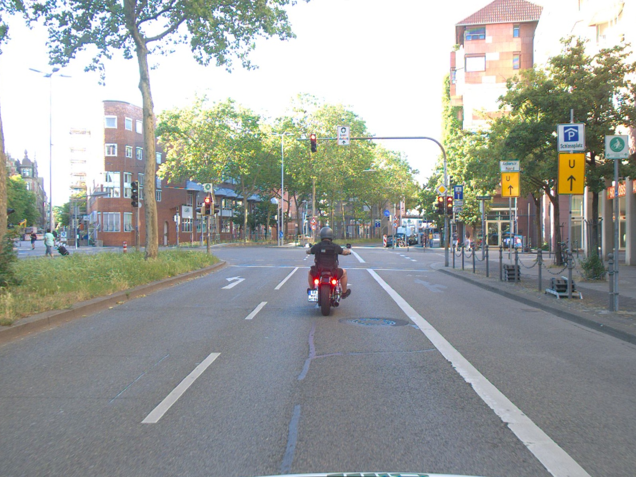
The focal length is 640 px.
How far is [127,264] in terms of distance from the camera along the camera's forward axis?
62.5ft

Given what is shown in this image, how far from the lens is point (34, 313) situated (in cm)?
1071

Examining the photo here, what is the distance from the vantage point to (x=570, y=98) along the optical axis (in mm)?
17562

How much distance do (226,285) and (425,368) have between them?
1154 centimetres

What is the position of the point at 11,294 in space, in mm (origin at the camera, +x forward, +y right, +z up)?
(11979, -5595, -978)

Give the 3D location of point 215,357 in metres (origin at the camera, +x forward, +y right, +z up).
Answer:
(8.05, -1.27, -1.42)

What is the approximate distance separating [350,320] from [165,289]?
7263 mm

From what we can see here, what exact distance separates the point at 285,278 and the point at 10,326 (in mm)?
11924

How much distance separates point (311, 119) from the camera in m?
71.3

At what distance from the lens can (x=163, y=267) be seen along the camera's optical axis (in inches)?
777

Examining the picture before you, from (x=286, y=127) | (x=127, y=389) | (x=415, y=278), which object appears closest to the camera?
(x=127, y=389)

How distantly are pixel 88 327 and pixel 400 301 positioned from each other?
6837mm

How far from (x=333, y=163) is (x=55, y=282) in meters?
59.2

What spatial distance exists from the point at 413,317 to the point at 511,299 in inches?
179

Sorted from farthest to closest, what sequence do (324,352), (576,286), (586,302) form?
(576,286)
(586,302)
(324,352)

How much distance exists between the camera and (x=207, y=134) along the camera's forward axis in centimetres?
7130

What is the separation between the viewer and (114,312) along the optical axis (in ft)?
40.5

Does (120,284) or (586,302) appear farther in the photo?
(120,284)

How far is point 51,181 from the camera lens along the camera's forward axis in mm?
38012

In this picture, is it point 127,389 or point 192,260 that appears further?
point 192,260

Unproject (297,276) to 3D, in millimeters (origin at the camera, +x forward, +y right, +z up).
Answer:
(21881, -692, -1241)

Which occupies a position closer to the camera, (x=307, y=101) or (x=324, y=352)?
(x=324, y=352)

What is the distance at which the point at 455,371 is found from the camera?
23.7 ft
